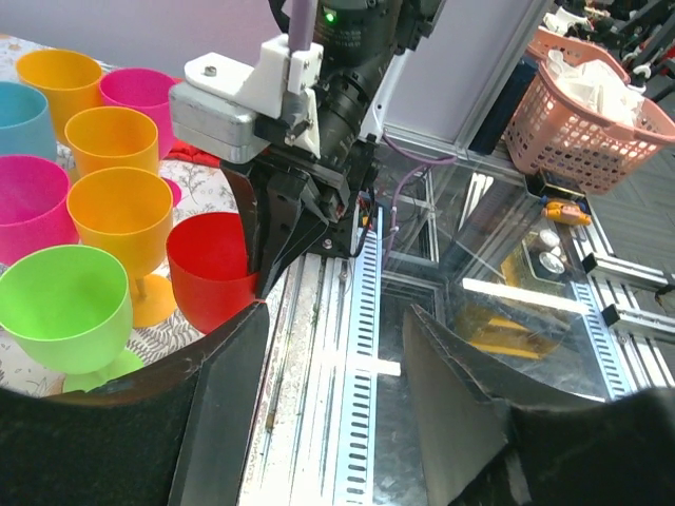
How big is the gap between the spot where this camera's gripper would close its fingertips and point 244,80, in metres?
0.113

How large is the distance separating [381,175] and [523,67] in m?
0.339

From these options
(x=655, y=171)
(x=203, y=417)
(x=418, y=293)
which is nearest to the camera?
(x=203, y=417)

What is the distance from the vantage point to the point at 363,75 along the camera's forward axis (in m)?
0.265

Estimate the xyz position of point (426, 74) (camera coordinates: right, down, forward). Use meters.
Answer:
(0.167, -0.355, 0.784)

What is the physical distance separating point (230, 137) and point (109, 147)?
13.33 inches

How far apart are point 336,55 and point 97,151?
32.5 centimetres

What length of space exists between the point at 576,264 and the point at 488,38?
43.3cm

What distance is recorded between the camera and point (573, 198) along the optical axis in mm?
828

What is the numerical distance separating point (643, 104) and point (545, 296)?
1.838 ft

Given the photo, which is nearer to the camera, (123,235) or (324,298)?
(123,235)

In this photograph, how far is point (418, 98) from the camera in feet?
2.697

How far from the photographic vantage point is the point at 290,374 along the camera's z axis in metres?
0.466

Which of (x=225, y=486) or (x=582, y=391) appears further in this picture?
(x=582, y=391)

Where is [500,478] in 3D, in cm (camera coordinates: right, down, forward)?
(2.5, 3.4, 6.3)

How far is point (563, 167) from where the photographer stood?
33.03 inches

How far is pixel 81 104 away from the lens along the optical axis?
44.6cm

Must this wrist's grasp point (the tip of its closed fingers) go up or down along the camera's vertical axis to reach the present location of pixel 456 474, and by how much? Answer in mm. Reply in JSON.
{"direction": "down", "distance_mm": 25}

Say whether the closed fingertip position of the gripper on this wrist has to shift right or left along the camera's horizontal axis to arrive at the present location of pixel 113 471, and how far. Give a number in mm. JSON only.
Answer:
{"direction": "left", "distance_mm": 27}

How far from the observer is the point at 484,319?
59.1cm

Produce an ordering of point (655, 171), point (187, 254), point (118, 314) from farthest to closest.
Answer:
point (655, 171), point (187, 254), point (118, 314)

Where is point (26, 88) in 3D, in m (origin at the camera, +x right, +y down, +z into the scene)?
(-0.320, -0.175, 0.414)

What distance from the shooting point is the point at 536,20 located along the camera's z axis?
2.256 ft

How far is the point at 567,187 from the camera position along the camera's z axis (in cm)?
83.0

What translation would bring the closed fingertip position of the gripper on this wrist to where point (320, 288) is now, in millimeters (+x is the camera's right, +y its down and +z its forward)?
(-23, 21, 404)

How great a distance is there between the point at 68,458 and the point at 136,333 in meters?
0.452

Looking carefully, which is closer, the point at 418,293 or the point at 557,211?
the point at 418,293
